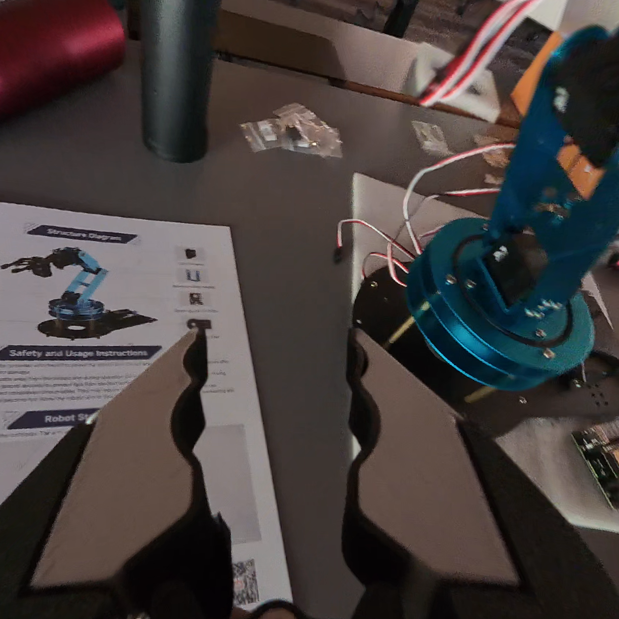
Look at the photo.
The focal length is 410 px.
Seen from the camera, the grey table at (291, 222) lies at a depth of 15 inches.
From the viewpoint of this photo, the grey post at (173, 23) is 11 inches away.
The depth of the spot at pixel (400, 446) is 3 inches.
